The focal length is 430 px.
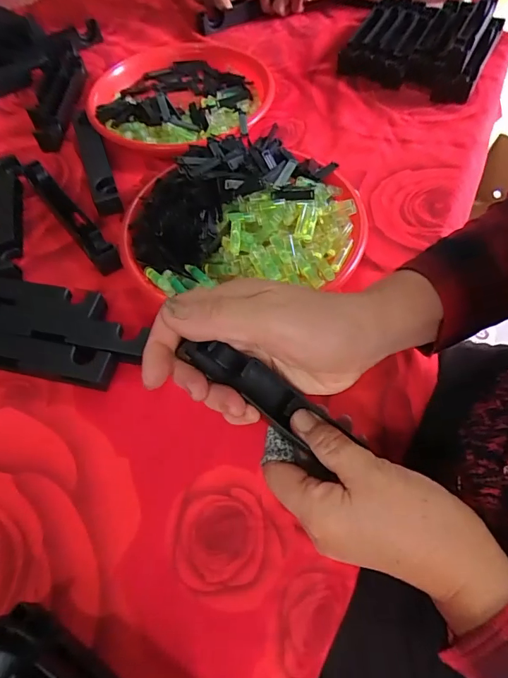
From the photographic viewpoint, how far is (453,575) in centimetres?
21.7

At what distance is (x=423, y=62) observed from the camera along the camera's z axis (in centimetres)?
62.4

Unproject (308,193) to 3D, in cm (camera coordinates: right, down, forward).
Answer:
(5.8, -15.3, 45.4)

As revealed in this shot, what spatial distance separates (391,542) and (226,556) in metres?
0.145

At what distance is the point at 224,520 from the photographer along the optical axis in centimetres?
33.3

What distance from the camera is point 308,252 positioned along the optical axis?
0.430 meters

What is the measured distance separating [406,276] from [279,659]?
0.267 metres

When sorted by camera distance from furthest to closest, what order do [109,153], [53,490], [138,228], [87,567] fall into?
[109,153] → [138,228] → [53,490] → [87,567]

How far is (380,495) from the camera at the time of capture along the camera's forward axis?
8.98 inches

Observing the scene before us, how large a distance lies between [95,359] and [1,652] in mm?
214

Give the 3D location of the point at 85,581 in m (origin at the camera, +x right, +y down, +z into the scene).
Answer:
(-0.125, 0.180, 0.320)

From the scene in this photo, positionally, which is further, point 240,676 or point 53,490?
point 53,490

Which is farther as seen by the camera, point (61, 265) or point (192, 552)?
point (61, 265)

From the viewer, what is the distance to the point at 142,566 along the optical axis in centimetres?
31.9

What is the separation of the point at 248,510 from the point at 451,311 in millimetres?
209

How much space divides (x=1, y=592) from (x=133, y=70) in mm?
677

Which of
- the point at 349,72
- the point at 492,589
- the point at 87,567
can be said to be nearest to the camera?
the point at 492,589

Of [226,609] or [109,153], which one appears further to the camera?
[109,153]

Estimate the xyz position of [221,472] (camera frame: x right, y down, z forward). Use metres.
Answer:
(-0.026, 0.108, 0.350)

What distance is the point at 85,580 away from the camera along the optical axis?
0.320m

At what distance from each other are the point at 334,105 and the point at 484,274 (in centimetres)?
45.6

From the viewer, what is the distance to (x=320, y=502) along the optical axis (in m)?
0.237

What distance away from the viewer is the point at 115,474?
35.8cm
